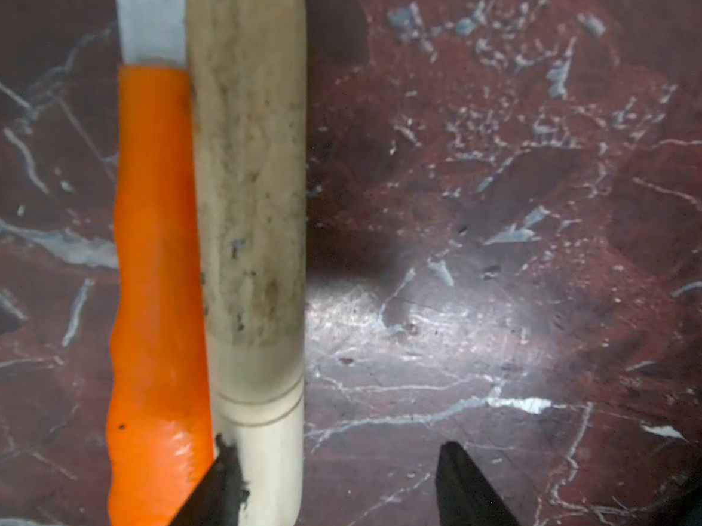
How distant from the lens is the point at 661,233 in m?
0.11

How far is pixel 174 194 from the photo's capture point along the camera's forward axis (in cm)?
8.1

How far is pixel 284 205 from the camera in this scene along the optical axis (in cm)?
7.7

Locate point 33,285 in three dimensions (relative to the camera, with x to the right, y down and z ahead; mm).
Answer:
(-80, 5, 100)

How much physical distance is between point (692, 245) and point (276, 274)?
4.39 inches

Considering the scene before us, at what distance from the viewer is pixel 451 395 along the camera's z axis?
127 millimetres

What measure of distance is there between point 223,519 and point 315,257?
5.5 centimetres

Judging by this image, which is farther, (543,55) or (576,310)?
(576,310)

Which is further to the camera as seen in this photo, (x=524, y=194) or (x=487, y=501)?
(x=524, y=194)

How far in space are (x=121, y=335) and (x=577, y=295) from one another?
0.12m

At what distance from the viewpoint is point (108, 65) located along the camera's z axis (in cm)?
8.1

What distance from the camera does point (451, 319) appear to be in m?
0.12

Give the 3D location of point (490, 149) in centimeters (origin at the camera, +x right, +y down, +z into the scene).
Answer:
(3.3, -2.5, 9.5)

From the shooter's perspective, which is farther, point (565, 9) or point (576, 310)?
point (576, 310)

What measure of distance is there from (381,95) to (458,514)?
3.26 inches

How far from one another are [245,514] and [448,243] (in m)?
0.08

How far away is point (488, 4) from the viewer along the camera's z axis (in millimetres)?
81

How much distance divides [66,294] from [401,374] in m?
0.09

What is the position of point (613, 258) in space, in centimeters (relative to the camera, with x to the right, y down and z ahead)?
(7.0, -0.2, 11.0)

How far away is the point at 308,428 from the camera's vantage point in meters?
0.13

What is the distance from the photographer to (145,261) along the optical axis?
0.281 ft
